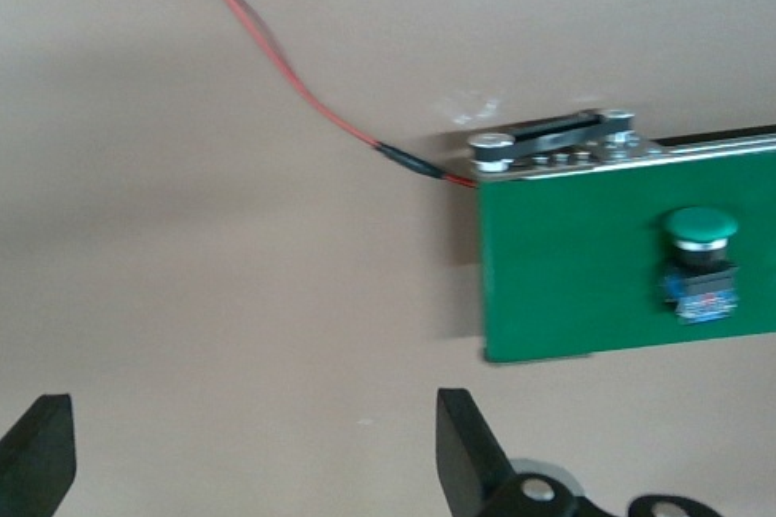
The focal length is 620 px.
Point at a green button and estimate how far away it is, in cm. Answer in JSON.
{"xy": [694, 225], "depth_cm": 42.6}
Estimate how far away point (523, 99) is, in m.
0.474
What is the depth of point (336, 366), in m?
0.553
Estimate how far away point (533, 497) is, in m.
0.102
